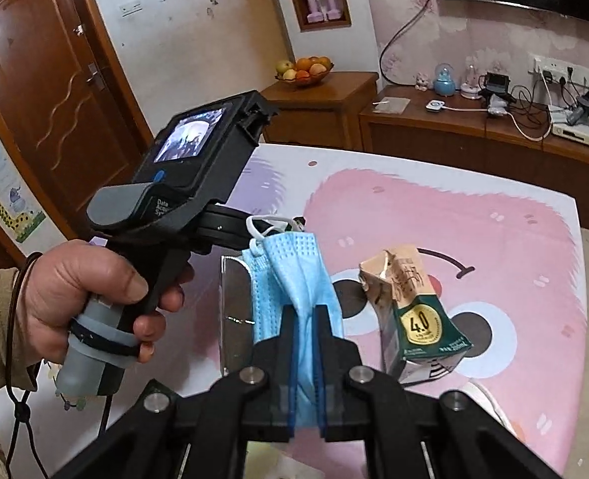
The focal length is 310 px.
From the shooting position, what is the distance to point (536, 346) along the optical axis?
174mm

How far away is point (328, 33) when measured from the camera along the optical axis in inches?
48.10

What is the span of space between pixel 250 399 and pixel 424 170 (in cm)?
35.6

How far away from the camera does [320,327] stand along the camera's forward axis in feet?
0.330

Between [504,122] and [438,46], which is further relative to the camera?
[438,46]

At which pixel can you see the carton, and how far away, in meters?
(413, 304), 0.202 meters

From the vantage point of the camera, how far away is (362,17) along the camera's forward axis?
1095 mm

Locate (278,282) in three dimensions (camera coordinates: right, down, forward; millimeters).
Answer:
(-6, 16, 116)

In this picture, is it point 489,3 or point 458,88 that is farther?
point 458,88

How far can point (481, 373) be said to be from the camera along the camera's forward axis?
178 mm

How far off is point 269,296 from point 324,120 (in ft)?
3.768

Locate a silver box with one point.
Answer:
[231,304]

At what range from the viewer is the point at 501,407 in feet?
0.507

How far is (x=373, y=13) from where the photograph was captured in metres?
1.118

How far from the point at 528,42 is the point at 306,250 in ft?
4.713

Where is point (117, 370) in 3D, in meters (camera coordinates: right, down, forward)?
(-0.104, 0.077, 0.148)

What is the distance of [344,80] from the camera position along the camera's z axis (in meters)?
1.192

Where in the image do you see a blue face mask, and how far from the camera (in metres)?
[291,273], 0.115 metres

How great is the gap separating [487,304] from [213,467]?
0.797ft

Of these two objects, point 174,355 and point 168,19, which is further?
point 168,19
